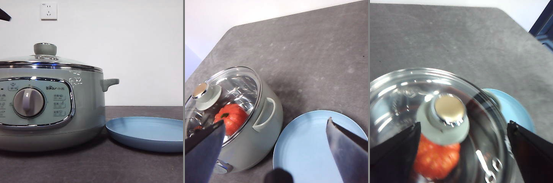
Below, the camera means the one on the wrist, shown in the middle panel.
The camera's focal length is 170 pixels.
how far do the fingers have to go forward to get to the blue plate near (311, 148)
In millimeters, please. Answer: 196
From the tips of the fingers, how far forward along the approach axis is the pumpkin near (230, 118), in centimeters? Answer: 24
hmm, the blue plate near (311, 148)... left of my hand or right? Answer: right
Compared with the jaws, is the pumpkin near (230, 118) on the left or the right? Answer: left
